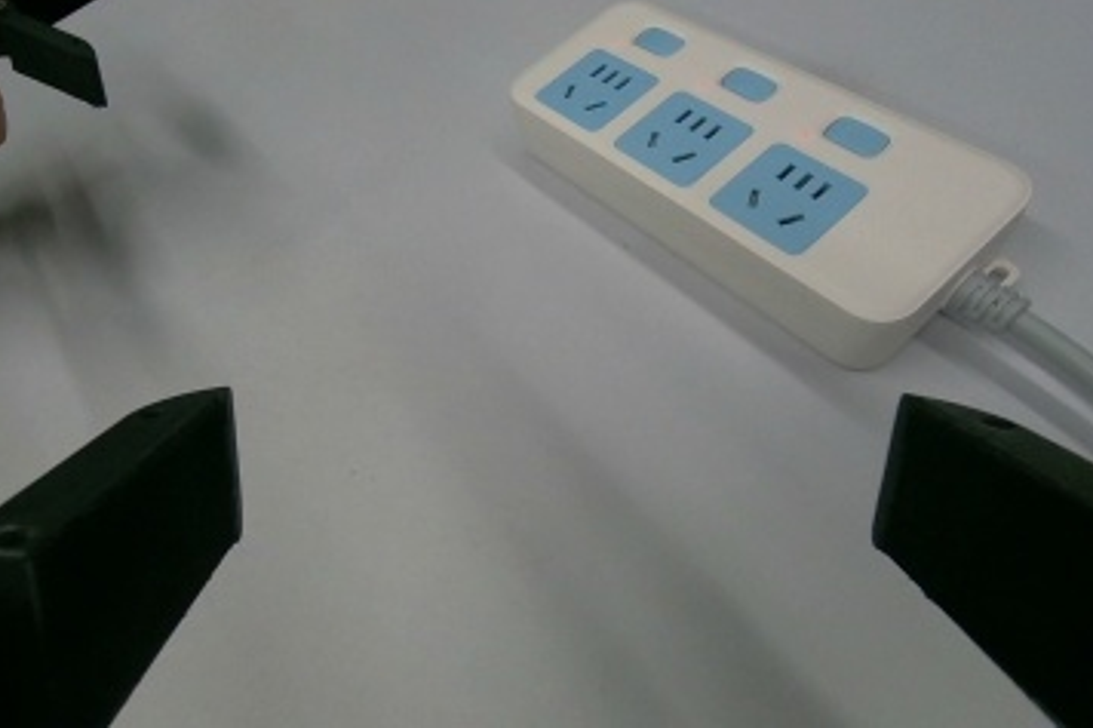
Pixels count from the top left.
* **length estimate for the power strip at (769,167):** 0.163 meters
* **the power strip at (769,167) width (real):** 0.075 meters
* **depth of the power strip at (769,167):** 0.206 meters
